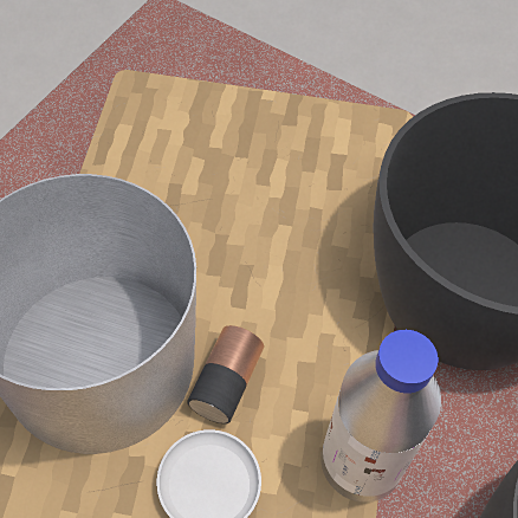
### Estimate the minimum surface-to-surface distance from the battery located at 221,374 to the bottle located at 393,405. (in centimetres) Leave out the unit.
6.3

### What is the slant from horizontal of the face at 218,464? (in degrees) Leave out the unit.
0

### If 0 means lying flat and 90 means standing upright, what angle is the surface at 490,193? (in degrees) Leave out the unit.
76

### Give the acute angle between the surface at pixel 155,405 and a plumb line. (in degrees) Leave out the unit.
3

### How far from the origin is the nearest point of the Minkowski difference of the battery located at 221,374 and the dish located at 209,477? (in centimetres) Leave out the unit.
0.7

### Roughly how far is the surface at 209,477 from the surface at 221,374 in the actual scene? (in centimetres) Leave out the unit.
6.9

